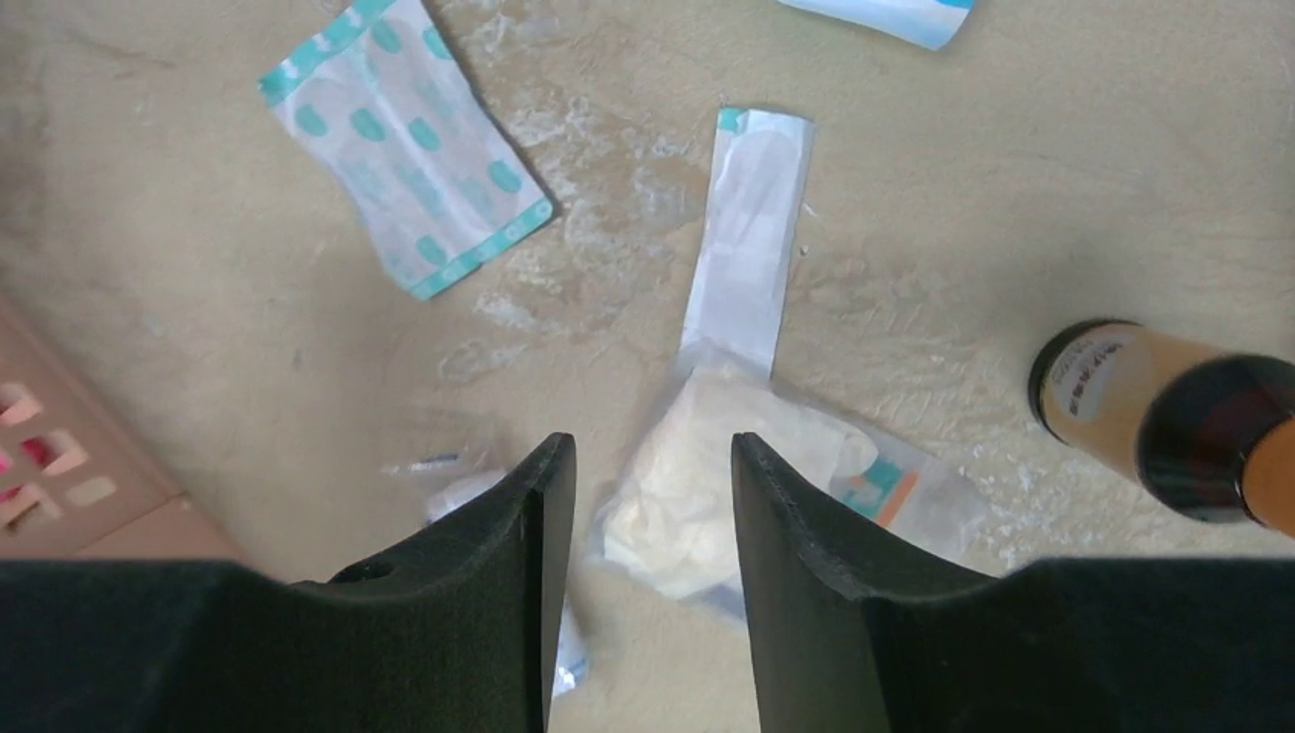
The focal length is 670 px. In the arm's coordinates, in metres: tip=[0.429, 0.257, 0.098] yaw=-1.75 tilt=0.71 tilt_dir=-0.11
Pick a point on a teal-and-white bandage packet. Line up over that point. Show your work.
Teal-and-white bandage packet: at (370, 98)
Going straight down, the gripper lands at: (670, 376)
Offset right in the image ≈ -0.096 m
Offset up in the image ≈ 0.092 m
Image right, in the arm's axes = (cos(yaw), sin(yaw)) = (cos(-1.75), sin(-1.75)) = (-0.178, -0.984)
Image up, in the arm's axes = (-sin(yaw), cos(yaw)) = (0.984, -0.178)
Move = offset right × image right + offset up × image up = -0.096 × (-0.178, -0.984) + 0.092 × (0.984, -0.178) = (0.108, 0.078) m
Goal = tip + move = (0.429, 0.257) + (0.108, 0.078) = (0.537, 0.335) m
Length of the move = √(0.108² + 0.078²) = 0.133 m
Lined up before moving (within 0.02 m)? 0.133 ≥ 0.02, so no
